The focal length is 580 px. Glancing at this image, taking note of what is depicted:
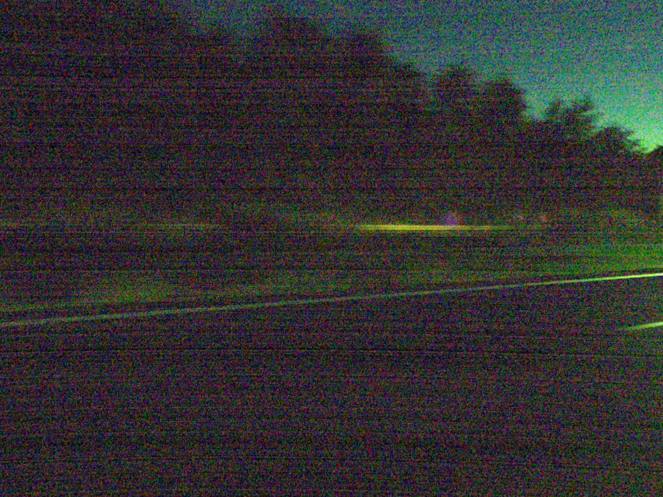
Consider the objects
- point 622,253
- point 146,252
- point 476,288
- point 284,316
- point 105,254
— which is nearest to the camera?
point 284,316

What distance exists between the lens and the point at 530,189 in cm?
6013

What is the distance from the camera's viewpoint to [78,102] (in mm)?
31652

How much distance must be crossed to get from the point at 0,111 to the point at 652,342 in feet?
96.6

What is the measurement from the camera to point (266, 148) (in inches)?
1588

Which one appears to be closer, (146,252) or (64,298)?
(64,298)

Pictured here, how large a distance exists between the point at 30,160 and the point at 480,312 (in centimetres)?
2834

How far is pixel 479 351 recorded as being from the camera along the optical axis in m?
6.85

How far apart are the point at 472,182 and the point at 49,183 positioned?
1453 inches

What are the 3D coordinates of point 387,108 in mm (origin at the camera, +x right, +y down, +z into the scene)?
(4236, -10468, 45662)

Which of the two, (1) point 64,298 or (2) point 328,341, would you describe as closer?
(2) point 328,341

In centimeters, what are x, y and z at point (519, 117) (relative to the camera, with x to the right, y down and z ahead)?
(1896, -1300, 6216)

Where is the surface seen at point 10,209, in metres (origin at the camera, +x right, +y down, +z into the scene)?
(-16.58, -1.89, 27.91)

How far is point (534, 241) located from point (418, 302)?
10.4 metres

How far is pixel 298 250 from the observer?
1269cm

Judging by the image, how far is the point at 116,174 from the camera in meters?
33.0

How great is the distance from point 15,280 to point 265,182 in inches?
1226

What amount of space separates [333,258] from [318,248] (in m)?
0.59

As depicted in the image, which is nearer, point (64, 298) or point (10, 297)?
point (10, 297)

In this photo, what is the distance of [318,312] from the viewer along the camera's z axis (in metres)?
8.90

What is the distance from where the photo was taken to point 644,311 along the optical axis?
10289 mm

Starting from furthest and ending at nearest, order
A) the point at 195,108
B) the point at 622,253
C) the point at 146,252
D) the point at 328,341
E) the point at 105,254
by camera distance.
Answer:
1. the point at 195,108
2. the point at 622,253
3. the point at 146,252
4. the point at 105,254
5. the point at 328,341

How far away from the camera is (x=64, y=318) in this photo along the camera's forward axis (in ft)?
24.7
